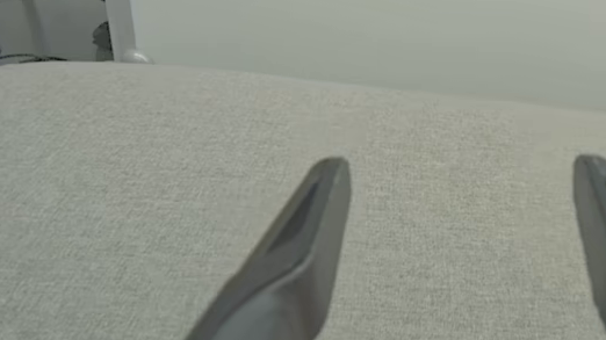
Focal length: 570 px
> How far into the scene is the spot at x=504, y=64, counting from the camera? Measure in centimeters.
64.5 centimeters
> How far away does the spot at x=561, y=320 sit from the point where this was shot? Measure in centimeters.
24.4 centimeters
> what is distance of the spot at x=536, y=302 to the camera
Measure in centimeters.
25.3 centimeters
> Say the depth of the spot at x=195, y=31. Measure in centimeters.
72.3 centimeters
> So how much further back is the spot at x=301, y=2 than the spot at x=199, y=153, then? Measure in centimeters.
30.6 centimeters
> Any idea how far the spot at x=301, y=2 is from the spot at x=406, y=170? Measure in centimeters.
38.4 centimeters
